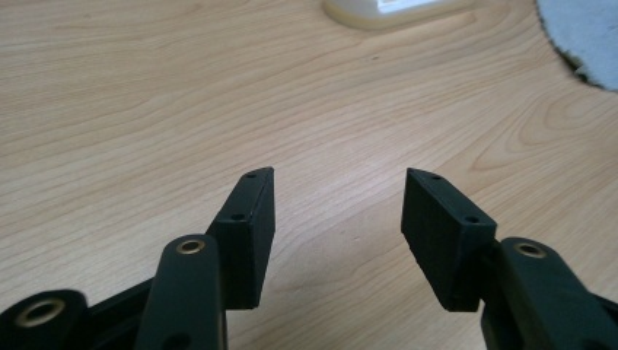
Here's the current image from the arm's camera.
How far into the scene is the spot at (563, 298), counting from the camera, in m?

0.052 metres

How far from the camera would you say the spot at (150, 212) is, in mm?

144 millimetres

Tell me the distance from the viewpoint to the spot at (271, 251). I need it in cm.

14.0 centimetres

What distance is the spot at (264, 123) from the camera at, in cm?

18.3 centimetres

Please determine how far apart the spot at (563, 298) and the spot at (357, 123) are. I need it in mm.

149 millimetres

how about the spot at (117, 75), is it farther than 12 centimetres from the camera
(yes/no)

yes

